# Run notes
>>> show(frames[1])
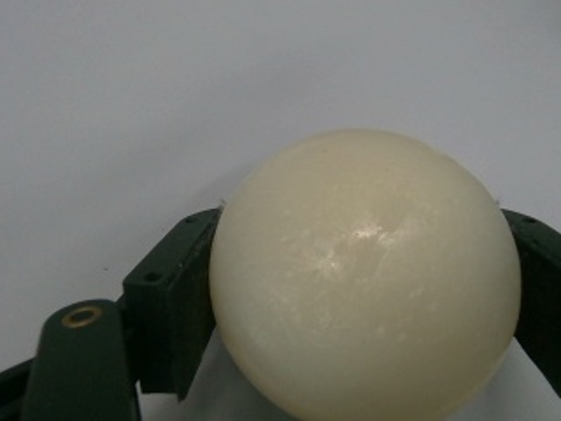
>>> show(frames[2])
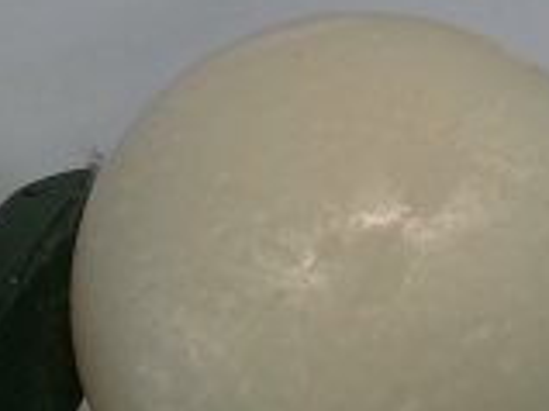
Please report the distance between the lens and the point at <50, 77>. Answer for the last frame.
0.208 m
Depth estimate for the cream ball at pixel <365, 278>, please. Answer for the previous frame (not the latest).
0.065 m
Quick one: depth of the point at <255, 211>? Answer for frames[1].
0.076 m
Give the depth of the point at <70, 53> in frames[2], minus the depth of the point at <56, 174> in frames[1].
0.087 m
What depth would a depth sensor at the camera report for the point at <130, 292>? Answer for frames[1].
0.068 m
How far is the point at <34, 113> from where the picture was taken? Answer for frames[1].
0.136 m
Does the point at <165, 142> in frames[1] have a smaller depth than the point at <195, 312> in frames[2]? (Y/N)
N
